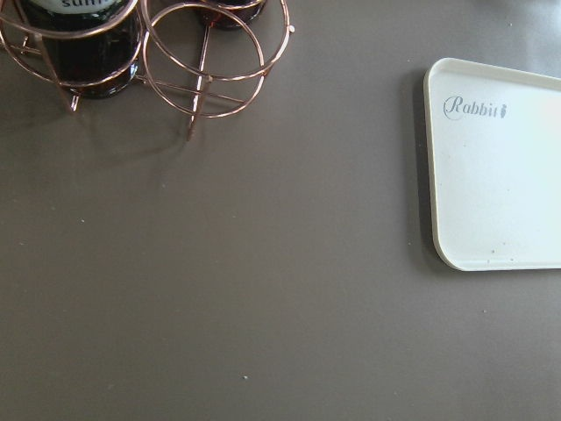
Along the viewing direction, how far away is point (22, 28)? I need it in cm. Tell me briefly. From the lens, point (22, 28) is about 20.4 cm away.
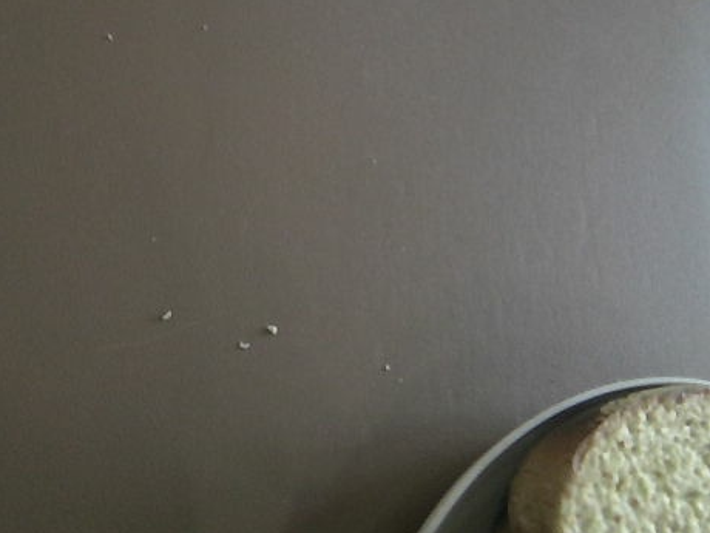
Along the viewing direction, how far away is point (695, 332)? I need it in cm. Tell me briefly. From the lens, point (695, 332) is about 24.0 cm away.
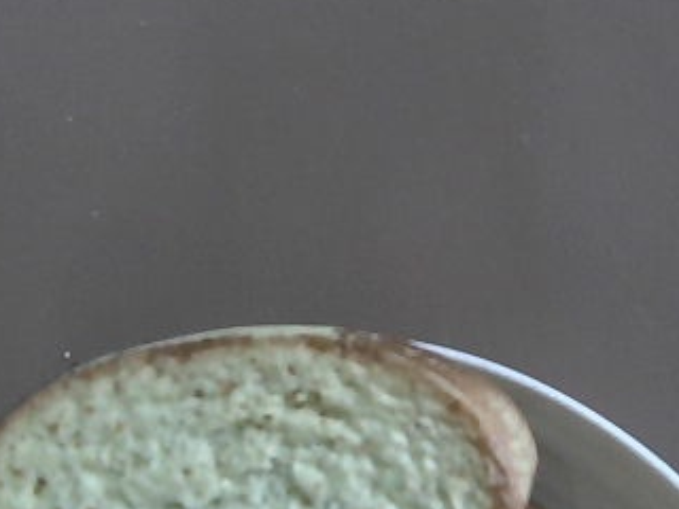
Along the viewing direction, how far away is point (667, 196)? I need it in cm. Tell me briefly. From the lens, point (667, 196) is about 20.6 cm away.
